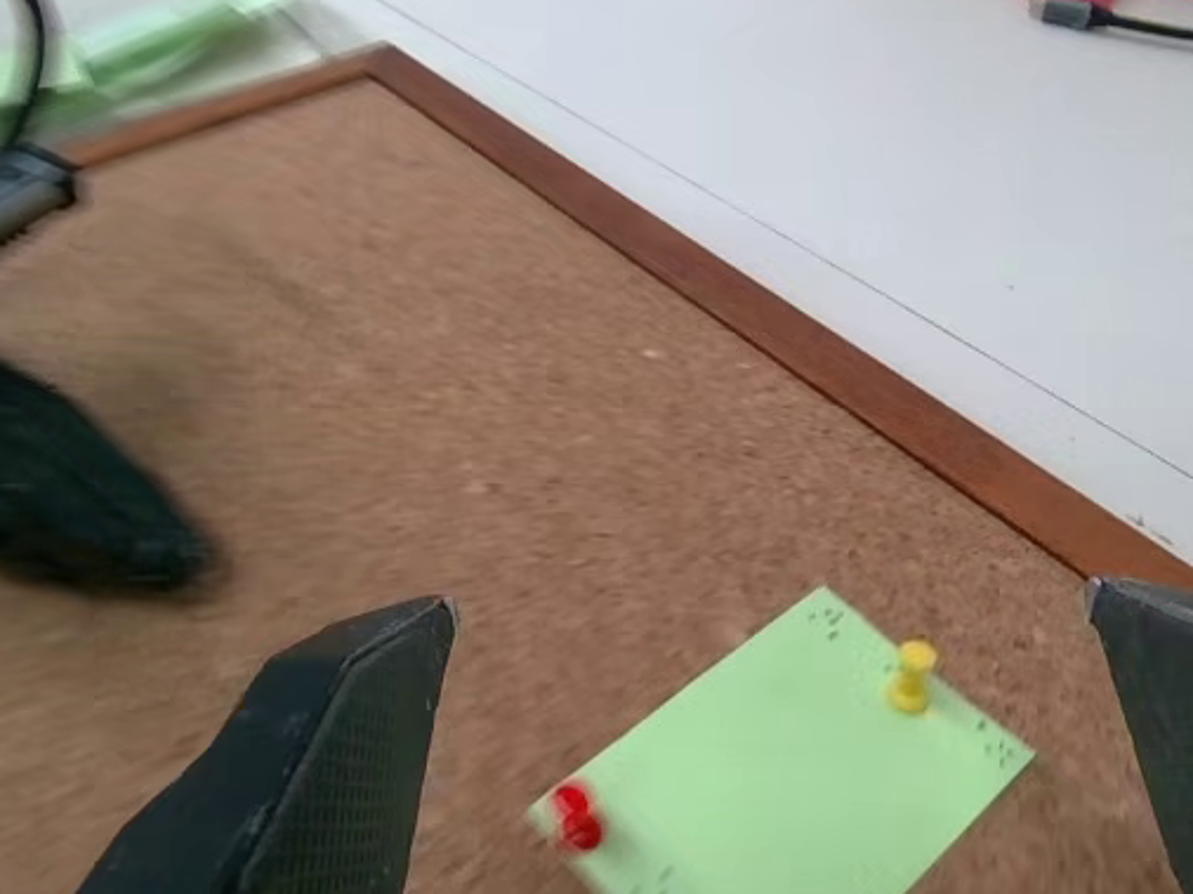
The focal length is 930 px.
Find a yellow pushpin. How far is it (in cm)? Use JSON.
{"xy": [915, 656], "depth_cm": 16.7}
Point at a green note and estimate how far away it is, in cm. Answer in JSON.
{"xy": [774, 805], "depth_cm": 15.7}
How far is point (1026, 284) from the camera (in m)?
0.287
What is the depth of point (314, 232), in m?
0.268
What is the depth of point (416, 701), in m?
0.087
